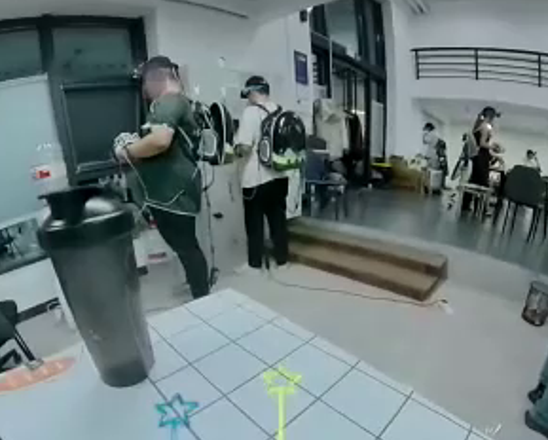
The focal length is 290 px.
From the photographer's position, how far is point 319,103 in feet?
14.04

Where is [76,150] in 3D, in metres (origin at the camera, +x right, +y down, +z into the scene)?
(-1.748, -0.747, 2.348)

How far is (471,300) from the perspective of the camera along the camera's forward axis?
204.0cm

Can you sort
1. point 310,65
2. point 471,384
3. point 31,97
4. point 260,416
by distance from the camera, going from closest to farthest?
1. point 260,416
2. point 471,384
3. point 31,97
4. point 310,65

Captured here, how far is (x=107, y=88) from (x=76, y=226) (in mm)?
2975

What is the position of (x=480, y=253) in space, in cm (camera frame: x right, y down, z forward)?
(186.7, 18.4, 242.0)

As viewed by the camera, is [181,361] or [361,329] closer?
[181,361]

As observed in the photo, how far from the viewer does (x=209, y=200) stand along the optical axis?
2.62 meters

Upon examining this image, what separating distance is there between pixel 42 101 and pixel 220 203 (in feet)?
6.16

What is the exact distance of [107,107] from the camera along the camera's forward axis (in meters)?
2.52

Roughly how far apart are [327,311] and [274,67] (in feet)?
10.00

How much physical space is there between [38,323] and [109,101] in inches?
84.43

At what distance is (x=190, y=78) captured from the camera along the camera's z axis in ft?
7.78

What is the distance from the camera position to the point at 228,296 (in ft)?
1.53

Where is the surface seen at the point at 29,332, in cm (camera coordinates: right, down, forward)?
(-191.0, 76.2, 161.8)

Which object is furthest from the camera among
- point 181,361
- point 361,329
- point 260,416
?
point 361,329

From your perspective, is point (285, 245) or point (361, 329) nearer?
point (361, 329)

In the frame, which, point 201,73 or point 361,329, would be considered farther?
point 201,73

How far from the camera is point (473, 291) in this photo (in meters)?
2.19

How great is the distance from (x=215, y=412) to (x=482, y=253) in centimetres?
292.5

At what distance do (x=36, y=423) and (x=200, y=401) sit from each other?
0.18m

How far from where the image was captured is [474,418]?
3.325 feet

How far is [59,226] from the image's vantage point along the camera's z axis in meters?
0.20
